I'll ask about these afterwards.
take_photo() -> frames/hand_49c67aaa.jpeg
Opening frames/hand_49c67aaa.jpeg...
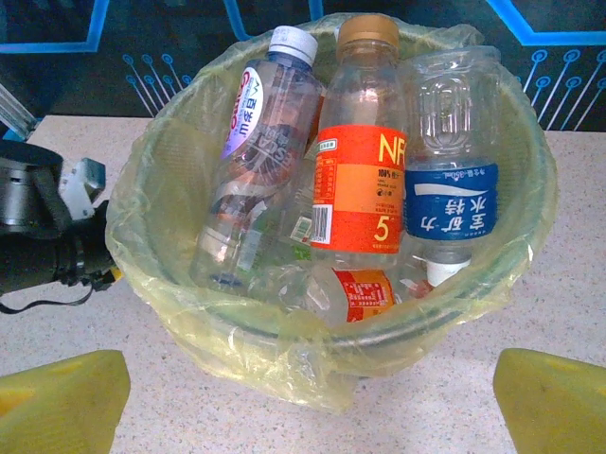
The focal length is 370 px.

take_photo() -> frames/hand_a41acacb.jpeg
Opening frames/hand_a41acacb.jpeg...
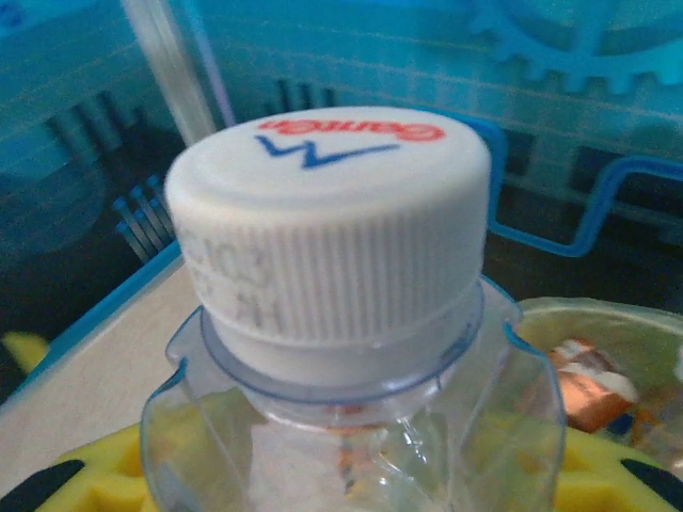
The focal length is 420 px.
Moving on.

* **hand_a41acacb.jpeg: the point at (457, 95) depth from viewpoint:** 0.46 meters
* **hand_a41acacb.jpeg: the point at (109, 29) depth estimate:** 0.61 meters
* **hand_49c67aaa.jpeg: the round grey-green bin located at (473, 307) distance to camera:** 0.18 meters
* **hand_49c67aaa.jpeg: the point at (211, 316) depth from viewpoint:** 0.18 meters
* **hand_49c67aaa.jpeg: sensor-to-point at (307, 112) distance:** 0.25 meters
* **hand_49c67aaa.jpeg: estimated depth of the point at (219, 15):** 0.51 meters
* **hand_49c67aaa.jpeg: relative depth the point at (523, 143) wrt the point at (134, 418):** -0.22 meters
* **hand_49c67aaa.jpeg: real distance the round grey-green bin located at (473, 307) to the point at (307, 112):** 0.16 meters
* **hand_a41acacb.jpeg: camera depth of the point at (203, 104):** 0.75 meters
